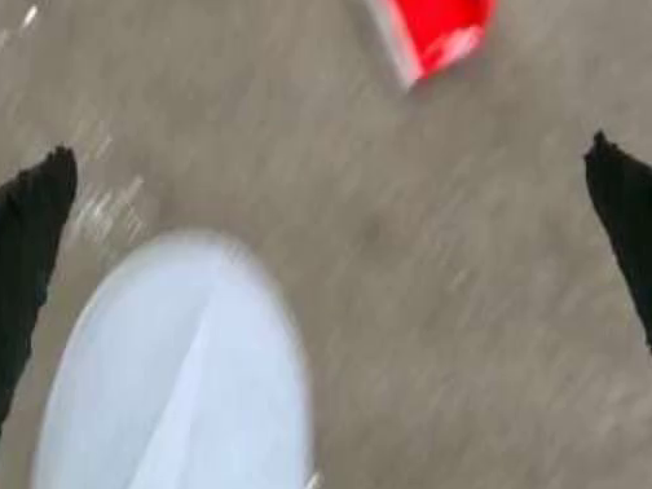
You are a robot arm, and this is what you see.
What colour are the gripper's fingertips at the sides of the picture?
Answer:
Black
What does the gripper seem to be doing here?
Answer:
Perhaps moving to pick something up
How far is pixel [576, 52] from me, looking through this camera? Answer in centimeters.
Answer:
Roughly 46.9 cm
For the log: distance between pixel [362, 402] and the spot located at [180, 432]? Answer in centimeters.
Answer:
Roughly 8.9 cm
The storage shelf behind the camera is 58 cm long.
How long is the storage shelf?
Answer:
The storage shelf is 58 cm long.
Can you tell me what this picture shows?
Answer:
A blurry view down at a grey-brown surface shows a rounded whitish object at the lower left, part of a bright red and white item at the top, and dark gripper tips on either side.
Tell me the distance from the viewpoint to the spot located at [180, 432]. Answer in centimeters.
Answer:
Roughly 26.6 cm
